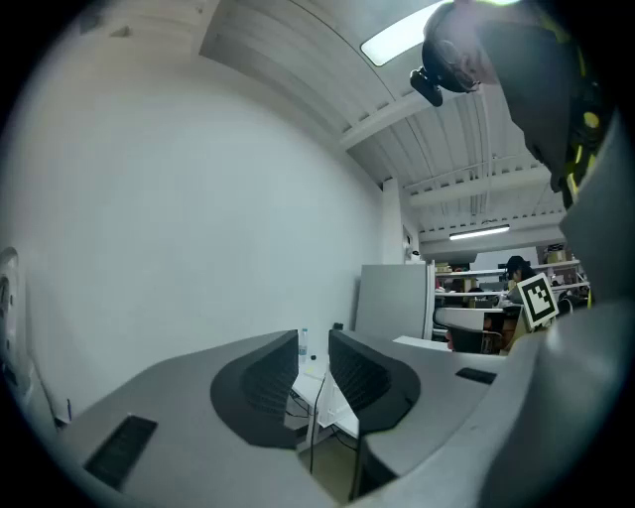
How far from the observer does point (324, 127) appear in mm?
1319

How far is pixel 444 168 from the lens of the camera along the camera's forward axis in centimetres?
154.1

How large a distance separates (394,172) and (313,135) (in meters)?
1.366

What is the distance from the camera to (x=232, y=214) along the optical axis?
69.2 centimetres

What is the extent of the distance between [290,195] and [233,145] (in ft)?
1.540

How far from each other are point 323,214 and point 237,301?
33.17 inches

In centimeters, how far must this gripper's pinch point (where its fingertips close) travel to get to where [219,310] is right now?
70.7

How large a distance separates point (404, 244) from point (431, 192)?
3.922ft

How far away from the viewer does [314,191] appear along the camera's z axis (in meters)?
1.096

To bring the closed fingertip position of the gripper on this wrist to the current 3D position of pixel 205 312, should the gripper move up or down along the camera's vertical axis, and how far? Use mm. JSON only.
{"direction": "down", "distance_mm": 205}

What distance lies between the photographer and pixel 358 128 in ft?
4.089

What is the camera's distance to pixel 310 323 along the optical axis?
0.954 metres

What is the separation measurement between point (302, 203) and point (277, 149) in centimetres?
42.9

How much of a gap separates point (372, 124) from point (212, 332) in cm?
197.3

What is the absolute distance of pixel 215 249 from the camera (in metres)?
0.625

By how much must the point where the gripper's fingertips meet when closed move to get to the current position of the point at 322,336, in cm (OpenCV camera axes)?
(2.9, 54.9, 90.6)

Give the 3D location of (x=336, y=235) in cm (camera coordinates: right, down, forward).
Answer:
(15.6, -15.5, 122.4)

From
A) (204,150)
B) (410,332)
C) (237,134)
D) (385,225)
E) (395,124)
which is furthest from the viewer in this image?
(385,225)

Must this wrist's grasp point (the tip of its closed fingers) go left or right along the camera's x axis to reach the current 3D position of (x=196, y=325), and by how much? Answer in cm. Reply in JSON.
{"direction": "left", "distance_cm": 54.1}

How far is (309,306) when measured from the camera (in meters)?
0.963

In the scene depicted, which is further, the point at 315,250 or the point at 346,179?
the point at 346,179

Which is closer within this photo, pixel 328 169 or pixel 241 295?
pixel 241 295

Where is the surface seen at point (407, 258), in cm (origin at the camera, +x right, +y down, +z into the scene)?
(114.6, 5.1, 176.5)

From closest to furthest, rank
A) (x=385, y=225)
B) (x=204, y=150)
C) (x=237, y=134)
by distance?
(x=204, y=150)
(x=237, y=134)
(x=385, y=225)

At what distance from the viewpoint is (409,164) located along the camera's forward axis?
1.694m

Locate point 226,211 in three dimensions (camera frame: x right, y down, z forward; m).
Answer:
(-0.456, -0.214, 0.671)

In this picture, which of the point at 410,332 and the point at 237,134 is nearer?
the point at 237,134
